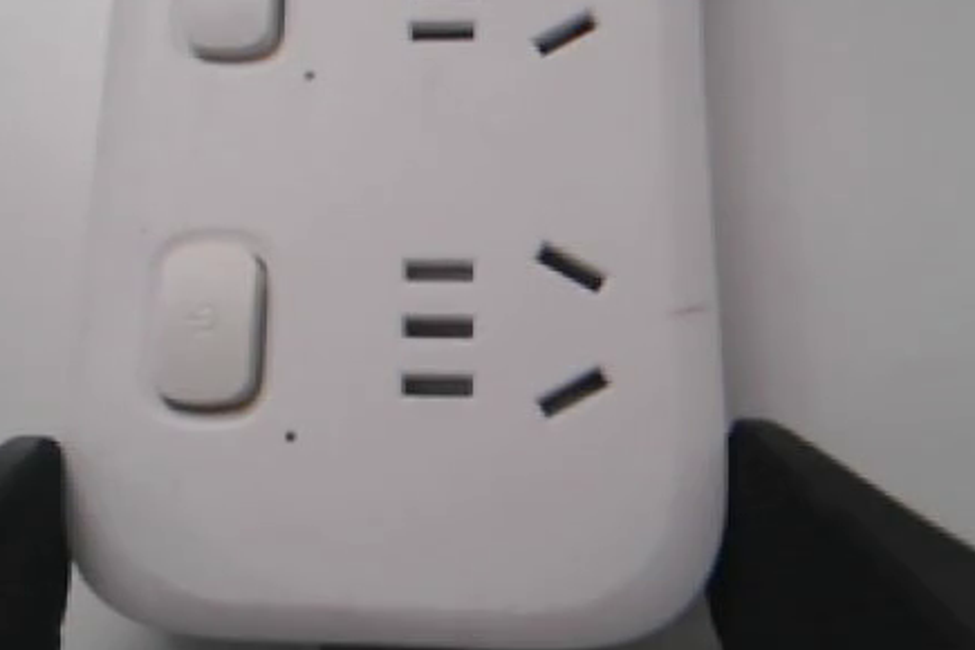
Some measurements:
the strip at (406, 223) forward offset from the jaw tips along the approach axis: 11 millimeters
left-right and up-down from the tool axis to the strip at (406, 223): right by 1 millimeter / up by 34 millimeters
